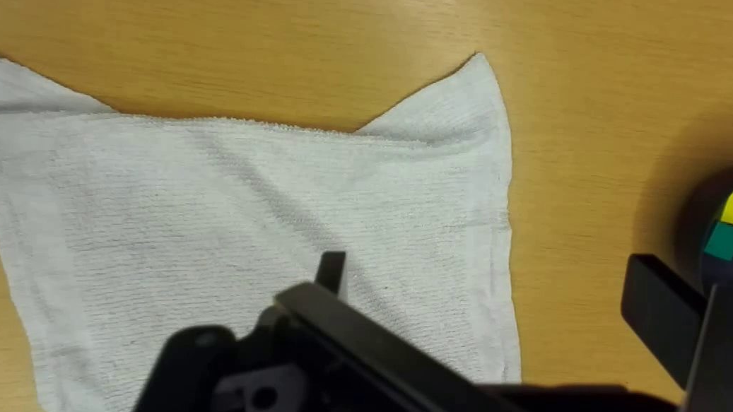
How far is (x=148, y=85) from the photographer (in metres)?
0.41

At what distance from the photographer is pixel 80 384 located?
0.46 m

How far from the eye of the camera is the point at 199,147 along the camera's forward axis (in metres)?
0.42

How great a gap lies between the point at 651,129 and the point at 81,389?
55.9 centimetres

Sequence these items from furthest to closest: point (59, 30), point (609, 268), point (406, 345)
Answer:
point (609, 268) > point (59, 30) > point (406, 345)

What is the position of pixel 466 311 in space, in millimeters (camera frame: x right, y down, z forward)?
(96, 101, 493)

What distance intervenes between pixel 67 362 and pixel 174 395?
437 mm

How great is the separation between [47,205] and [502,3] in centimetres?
39.9

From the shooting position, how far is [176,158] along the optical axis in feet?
1.38

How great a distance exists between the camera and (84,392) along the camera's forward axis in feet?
1.51

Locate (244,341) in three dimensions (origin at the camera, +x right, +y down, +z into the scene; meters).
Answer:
(-0.026, 0.029, 0.114)

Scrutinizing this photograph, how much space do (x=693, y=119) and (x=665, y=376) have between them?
0.27 meters

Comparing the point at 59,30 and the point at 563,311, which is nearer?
the point at 59,30

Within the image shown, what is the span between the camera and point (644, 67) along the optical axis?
0.45 metres

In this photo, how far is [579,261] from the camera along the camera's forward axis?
0.50 m

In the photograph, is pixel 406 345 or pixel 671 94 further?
pixel 671 94

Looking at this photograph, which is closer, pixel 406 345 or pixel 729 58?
pixel 406 345

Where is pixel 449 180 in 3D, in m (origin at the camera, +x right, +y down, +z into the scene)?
(0.074, -0.023, 0.460)

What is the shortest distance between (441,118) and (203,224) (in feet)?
0.72

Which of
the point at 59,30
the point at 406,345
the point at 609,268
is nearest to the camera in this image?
the point at 406,345

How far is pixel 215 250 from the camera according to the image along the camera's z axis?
0.45m

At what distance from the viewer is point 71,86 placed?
400 millimetres

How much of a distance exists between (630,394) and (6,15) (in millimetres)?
453
